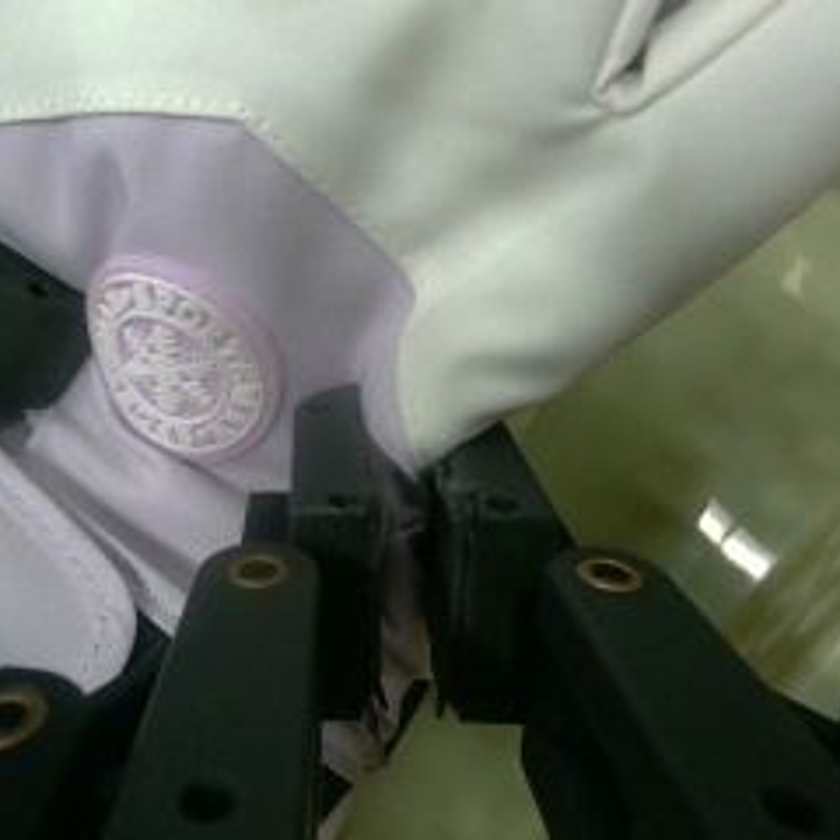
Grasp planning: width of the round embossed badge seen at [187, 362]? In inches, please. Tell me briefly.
About 0.9 in.

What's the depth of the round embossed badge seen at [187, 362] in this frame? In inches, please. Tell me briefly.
Roughly 3.6 in from the viewpoint.

